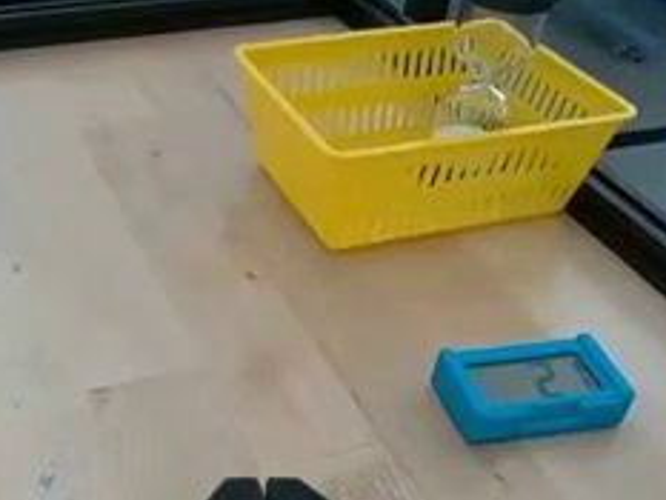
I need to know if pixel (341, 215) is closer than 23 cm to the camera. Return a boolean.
False
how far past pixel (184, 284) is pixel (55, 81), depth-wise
About 14.5 cm further away.
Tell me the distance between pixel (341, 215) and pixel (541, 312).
About 9.2 cm.
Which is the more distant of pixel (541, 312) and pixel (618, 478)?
I'd go with pixel (541, 312).
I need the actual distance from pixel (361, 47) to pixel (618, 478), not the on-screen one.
It's about 24.9 cm.
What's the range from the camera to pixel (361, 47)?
Roughly 48.5 cm.
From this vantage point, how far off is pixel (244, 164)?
Estimated at 47.8 cm.
